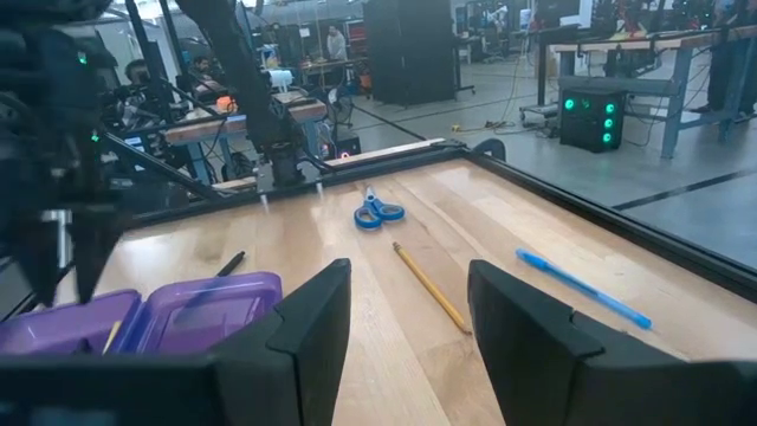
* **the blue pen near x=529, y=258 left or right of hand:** right
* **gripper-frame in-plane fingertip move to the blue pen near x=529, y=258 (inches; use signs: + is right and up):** [6.1, -5.4]
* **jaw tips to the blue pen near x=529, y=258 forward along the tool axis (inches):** 10.9
